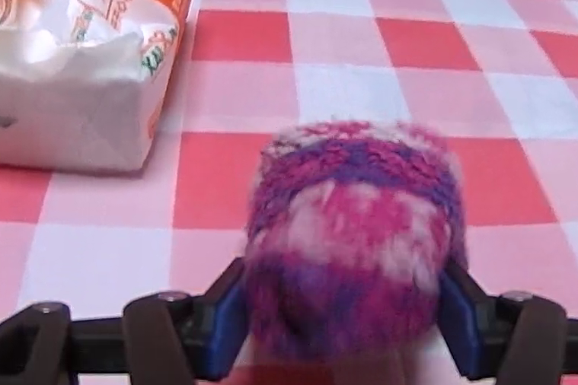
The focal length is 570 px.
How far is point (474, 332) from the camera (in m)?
0.108
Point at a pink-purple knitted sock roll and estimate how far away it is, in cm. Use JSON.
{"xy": [351, 236], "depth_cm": 12.5}
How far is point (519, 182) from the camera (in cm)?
24.1
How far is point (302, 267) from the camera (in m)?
0.123
